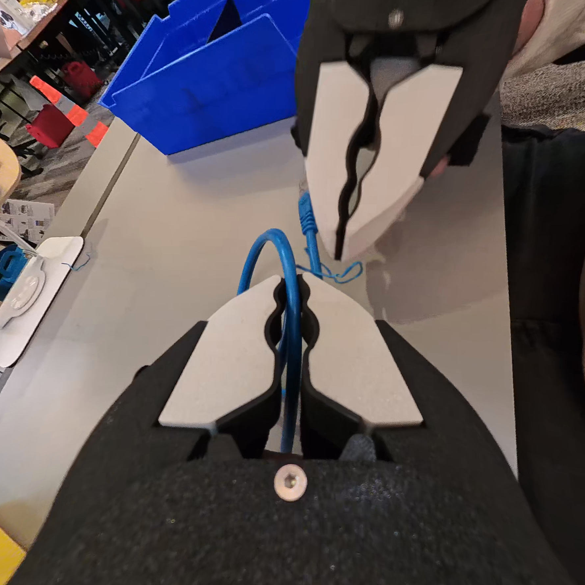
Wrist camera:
Find the distance between the spot at pixel column 392, row 263 and the spot at pixel column 504, row 184. Answer in centimetres. Roughly is fine. Reply in plain English.
=> Around 17 centimetres.
Is the spot at pixel column 121, row 3 nearer to the camera than the spot at pixel column 504, row 184, or the other way round? Reply in plain English.
=> It's the spot at pixel column 504, row 184.
What depth would a depth sensor at the camera report for the spot at pixel column 331, row 145 (centimetres)? Roughly is fine. Reply in plain English.
=> The spot at pixel column 331, row 145 sits about 13 centimetres away.
